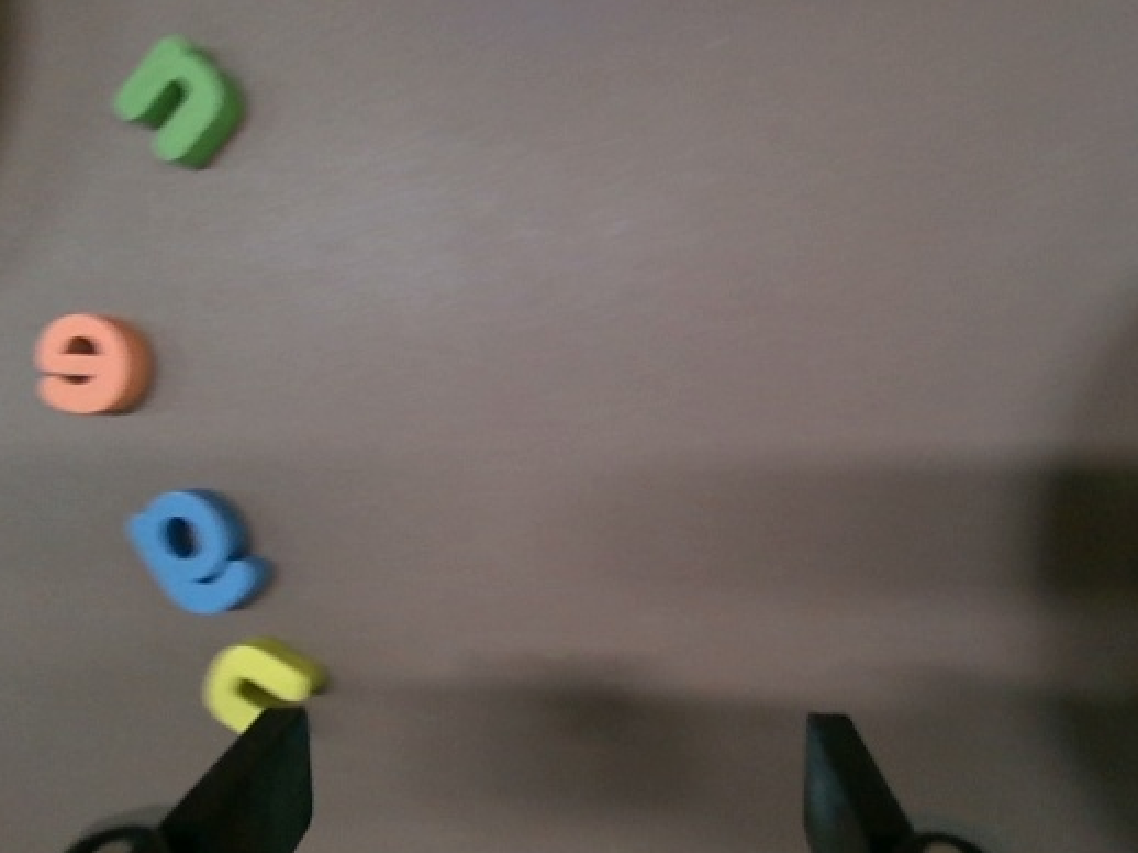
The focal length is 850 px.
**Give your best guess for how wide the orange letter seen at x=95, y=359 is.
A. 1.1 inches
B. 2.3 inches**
A

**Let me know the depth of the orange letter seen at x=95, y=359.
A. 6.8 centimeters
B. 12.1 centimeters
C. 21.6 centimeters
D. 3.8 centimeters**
C

